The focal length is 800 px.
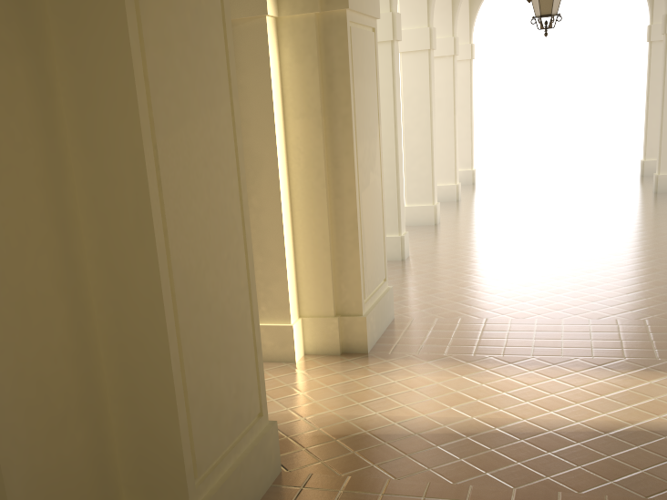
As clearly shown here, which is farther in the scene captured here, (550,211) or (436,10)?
(436,10)

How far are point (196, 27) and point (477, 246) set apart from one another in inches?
415

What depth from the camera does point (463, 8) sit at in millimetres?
23945

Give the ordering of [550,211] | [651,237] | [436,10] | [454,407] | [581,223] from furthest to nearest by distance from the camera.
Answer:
[436,10], [550,211], [581,223], [651,237], [454,407]

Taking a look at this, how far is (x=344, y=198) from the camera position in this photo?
8.67 meters

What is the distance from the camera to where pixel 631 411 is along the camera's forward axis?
6.82 meters

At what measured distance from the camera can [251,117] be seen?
8358 mm

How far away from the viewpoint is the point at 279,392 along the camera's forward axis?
7801mm

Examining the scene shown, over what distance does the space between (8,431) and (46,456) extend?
350mm

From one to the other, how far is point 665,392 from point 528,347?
5.78 ft

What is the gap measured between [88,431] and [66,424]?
222 millimetres

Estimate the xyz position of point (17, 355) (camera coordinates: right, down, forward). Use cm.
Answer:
(-156, 51, 382)

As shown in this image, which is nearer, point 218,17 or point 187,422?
point 187,422

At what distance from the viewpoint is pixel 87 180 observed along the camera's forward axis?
4352 millimetres

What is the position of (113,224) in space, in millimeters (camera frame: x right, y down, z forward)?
(-1206, -141, 4361)

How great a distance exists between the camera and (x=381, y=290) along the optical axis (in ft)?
32.1

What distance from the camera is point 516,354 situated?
851 centimetres

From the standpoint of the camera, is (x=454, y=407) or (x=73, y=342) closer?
(x=73, y=342)

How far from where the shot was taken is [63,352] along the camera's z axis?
419cm

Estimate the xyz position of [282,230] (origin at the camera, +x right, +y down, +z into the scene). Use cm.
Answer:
(-54, -20, 850)

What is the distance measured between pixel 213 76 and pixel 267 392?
366 centimetres

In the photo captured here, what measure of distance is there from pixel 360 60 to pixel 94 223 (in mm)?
5091

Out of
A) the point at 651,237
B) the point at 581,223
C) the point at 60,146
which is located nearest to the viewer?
the point at 60,146
